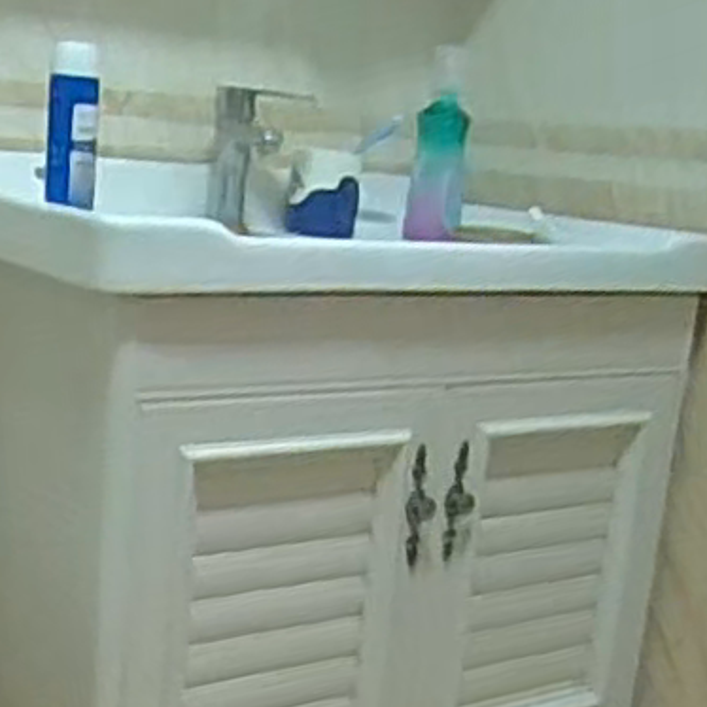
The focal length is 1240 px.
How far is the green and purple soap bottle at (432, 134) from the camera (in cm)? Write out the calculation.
Edges: (455, 47), (429, 242)
Physical size ≈ 22.4 cm
Apparent size = sqrt((455 - 429)^2 + (242 - 47)^2) = 197 px
Distance = focal length * physical size / apparent size = 1240 * 22.4 / 197 = 141.0 cm
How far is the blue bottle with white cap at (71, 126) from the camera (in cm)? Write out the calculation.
Edges: (76, 42), (67, 208)
Physical size ≈ 14.9 cm
Apparent size = sqrt((76 - 67)^2 + (208 - 42)^2) = 166 px
Distance = focal length * physical size / apparent size = 1240 * 14.9 / 166 = 111.3 cm
